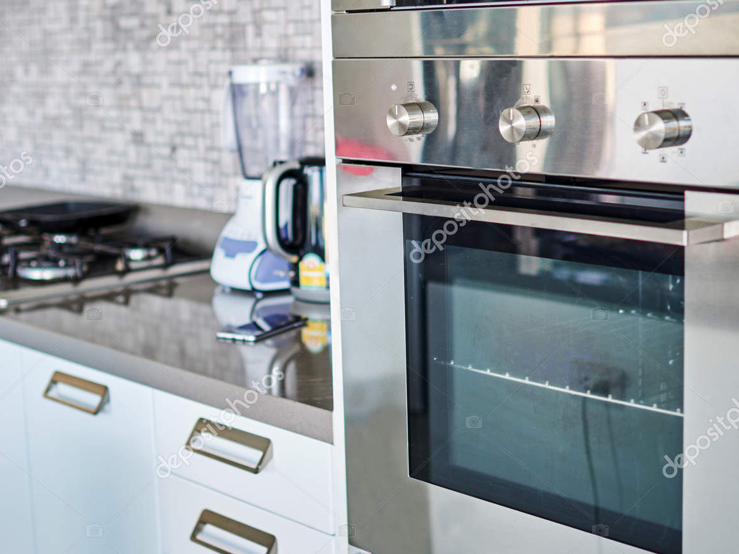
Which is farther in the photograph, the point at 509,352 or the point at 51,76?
the point at 51,76

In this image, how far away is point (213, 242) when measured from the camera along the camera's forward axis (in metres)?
2.47

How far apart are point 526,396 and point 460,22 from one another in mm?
403

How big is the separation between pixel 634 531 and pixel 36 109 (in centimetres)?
239

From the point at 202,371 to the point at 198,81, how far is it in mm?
1058

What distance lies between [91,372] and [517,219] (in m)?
0.96

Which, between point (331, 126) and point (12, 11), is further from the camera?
point (12, 11)

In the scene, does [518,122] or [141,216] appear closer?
[518,122]

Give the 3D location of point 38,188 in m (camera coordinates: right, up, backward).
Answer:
(-0.93, 0.25, -3.11)

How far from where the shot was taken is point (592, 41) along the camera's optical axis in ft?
3.36

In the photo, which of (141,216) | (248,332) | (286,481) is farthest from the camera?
(141,216)

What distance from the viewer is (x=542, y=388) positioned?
3.78ft

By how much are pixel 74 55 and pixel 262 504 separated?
170cm

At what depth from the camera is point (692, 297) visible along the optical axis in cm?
98

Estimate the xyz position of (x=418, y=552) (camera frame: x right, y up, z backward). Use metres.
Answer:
(0.06, -0.33, -1.32)

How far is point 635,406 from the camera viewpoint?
41.9 inches

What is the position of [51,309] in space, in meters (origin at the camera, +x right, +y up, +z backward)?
(-0.58, -0.06, -2.02)

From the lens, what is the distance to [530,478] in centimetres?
119

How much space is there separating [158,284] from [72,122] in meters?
0.86

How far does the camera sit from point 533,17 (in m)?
1.07

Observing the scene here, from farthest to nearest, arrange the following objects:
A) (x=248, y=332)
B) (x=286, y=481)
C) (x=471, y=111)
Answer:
(x=248, y=332)
(x=286, y=481)
(x=471, y=111)

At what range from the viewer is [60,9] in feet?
9.40

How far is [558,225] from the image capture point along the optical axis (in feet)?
3.40
